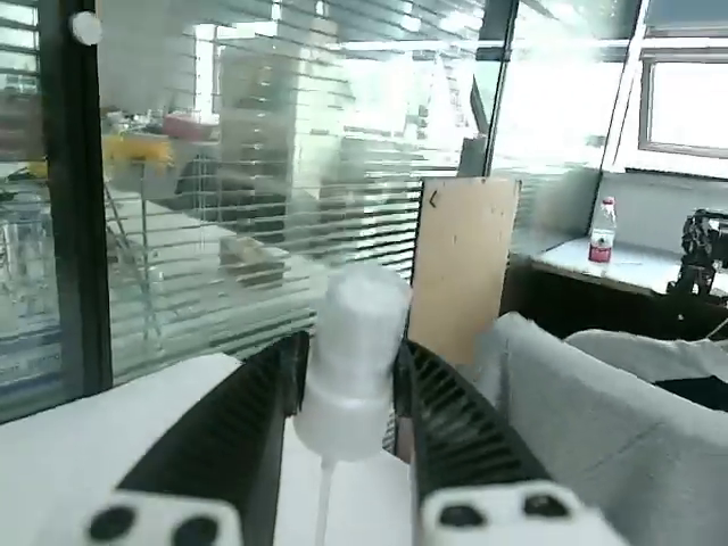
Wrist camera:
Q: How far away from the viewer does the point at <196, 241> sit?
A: 774 mm or so.
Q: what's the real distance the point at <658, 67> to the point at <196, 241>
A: About 2022 mm.
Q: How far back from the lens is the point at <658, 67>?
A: The point at <658, 67> sits about 2029 mm away.
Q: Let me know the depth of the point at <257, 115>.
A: That's 791 mm.
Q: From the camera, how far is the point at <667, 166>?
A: Its depth is about 2072 mm.
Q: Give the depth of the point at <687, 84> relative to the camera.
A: 1982 mm from the camera.
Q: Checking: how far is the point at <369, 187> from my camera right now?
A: About 1029 mm.
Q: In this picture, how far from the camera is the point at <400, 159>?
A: The depth is 1083 mm.
